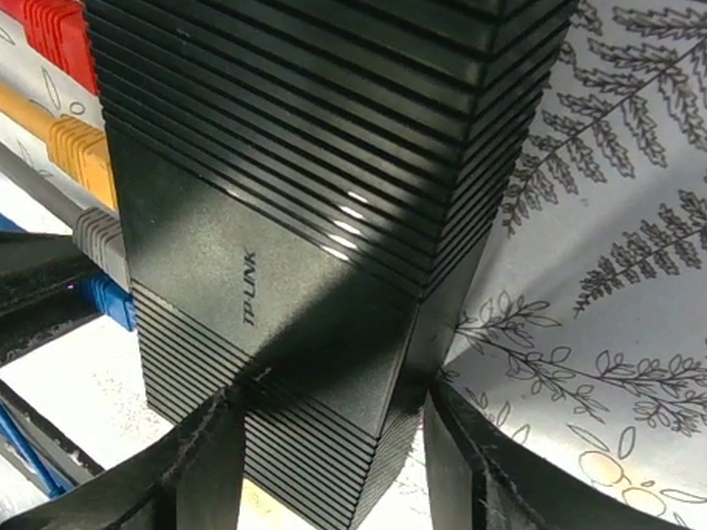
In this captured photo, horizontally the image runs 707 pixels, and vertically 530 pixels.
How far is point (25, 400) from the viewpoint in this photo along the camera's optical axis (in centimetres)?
37.3

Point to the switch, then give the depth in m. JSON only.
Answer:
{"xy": [294, 164], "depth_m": 0.097}

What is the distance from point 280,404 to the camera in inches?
5.42

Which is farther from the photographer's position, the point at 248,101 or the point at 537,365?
the point at 537,365

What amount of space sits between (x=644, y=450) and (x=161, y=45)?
10.9 cm

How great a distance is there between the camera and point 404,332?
10.5 cm

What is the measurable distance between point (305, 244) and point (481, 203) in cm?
2.7

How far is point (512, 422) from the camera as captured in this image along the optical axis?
0.462 feet

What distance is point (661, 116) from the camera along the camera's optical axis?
0.090m

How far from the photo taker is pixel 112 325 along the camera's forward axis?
23.2 cm

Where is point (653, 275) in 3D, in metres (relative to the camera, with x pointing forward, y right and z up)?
(0.104, 0.046, -0.002)

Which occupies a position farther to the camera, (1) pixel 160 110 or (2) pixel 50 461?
(2) pixel 50 461

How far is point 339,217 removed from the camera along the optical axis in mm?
97

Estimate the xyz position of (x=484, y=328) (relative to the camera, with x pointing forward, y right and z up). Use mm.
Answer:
(130, 25, -12)

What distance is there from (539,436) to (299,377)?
0.172 feet

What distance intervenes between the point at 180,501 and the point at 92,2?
0.237 ft

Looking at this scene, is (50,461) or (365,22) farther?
(50,461)

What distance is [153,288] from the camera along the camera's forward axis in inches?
5.47
